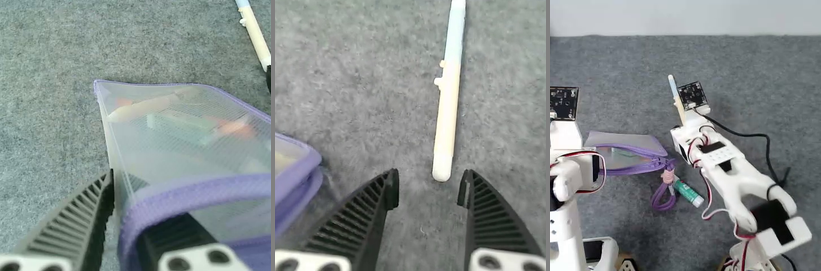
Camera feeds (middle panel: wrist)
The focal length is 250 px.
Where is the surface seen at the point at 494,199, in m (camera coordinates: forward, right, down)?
(0.106, 0.036, 0.027)

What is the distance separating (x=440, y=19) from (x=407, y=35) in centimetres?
3.0

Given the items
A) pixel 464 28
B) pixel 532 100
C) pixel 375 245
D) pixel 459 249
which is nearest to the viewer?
pixel 375 245

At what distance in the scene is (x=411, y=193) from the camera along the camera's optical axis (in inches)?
6.12

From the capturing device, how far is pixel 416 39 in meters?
0.20

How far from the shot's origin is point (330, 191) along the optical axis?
0.521 feet

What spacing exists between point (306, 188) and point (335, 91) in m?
0.07

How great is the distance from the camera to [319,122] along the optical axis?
17.5cm

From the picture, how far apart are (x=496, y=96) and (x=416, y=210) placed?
9.4 centimetres

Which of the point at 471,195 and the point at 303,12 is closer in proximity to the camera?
the point at 471,195

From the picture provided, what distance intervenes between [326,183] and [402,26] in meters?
0.13

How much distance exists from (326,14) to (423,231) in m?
0.18

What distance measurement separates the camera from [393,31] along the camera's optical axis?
198 mm

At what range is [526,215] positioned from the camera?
147 millimetres

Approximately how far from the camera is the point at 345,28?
0.661 feet

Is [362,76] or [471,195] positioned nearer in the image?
[471,195]

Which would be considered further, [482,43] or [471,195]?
[482,43]

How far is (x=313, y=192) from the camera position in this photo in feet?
0.48

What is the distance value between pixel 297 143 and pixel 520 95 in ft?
0.50

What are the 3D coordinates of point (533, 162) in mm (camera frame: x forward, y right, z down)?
(157, 77, 17)

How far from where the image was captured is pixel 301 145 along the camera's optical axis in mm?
166

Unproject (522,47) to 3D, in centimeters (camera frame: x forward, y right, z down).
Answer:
(18.7, 8.3, -6.6)

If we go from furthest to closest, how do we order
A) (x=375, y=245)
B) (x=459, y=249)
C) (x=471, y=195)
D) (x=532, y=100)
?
1. (x=532, y=100)
2. (x=459, y=249)
3. (x=471, y=195)
4. (x=375, y=245)
